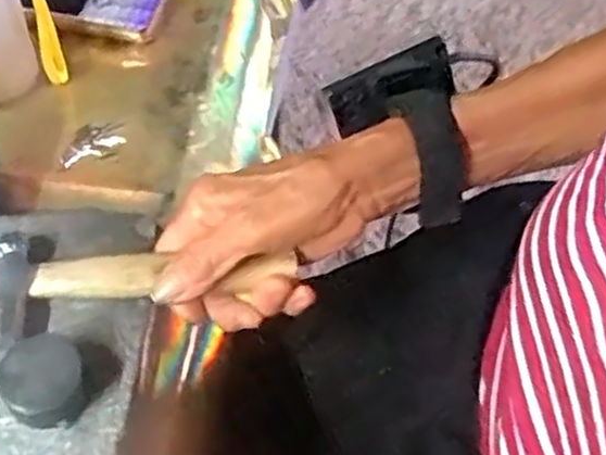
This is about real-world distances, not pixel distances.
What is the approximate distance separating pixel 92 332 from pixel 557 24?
123.5cm

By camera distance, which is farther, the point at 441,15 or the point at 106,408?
the point at 441,15

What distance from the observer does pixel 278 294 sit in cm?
37.7

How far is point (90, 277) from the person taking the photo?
0.378m

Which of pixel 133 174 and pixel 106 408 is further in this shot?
pixel 133 174

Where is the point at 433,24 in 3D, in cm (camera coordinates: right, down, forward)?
(22.7, -35.6, 139.9)

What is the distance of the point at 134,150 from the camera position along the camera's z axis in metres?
0.518

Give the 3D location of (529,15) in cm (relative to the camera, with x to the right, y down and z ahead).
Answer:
(39.4, -37.1, 141.5)

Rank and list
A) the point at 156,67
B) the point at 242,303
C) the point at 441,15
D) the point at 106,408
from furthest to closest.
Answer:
1. the point at 441,15
2. the point at 156,67
3. the point at 242,303
4. the point at 106,408

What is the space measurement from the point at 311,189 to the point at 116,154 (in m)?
0.206

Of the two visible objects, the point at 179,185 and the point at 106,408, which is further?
the point at 179,185

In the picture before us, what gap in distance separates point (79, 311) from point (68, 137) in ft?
0.588

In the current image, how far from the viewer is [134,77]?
0.555 m

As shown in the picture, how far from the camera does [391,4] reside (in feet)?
4.675

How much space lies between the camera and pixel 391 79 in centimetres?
40.9

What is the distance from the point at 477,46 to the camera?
1.387 m

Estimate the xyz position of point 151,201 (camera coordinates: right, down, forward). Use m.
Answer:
(-0.096, -0.017, 0.490)

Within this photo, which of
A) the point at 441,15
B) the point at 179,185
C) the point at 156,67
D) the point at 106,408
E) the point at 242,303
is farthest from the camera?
the point at 441,15

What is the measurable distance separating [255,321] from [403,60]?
15.7 cm

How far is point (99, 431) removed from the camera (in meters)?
0.346

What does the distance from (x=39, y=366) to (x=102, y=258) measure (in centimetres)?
6.5

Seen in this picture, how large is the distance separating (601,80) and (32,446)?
31.6 centimetres

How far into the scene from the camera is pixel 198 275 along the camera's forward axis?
14.42 inches
